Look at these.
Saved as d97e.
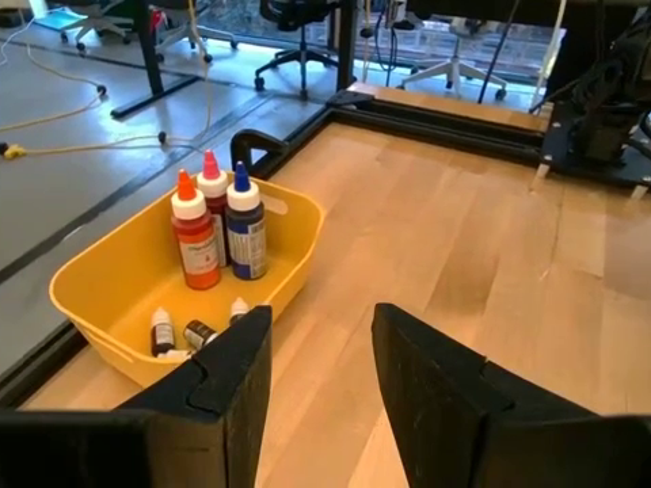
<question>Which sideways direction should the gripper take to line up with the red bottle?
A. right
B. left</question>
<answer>B</answer>
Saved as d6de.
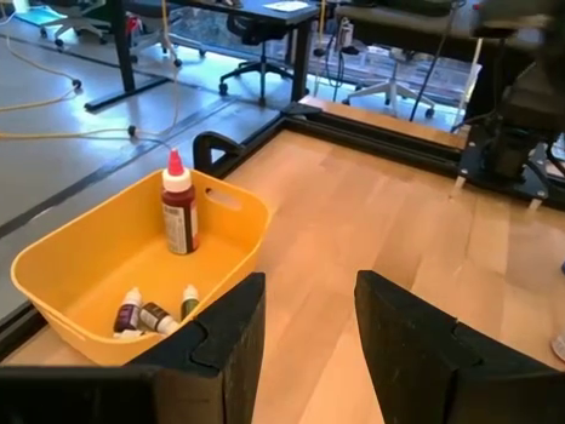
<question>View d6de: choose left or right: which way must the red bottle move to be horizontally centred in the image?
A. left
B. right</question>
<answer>B</answer>
